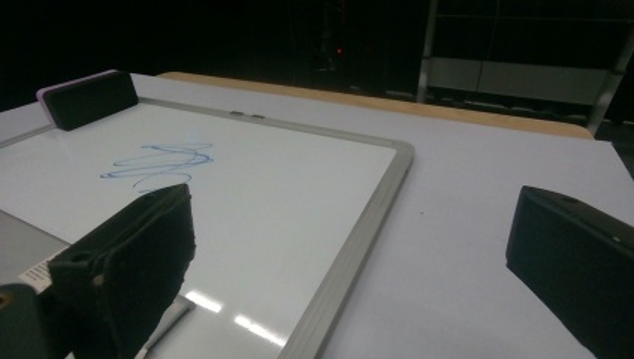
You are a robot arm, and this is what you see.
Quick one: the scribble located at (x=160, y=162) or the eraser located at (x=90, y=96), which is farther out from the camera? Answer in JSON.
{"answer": "eraser"}
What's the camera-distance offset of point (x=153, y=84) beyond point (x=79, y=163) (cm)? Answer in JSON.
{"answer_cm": 25.7}
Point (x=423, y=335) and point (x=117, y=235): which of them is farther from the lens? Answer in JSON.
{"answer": "point (x=423, y=335)"}
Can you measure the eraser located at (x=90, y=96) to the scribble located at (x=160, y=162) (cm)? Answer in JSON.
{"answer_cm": 18.2}
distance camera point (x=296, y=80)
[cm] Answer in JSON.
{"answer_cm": 166.7}
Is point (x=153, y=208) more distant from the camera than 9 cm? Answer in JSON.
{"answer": false}
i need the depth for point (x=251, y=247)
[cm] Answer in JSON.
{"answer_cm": 22.9}
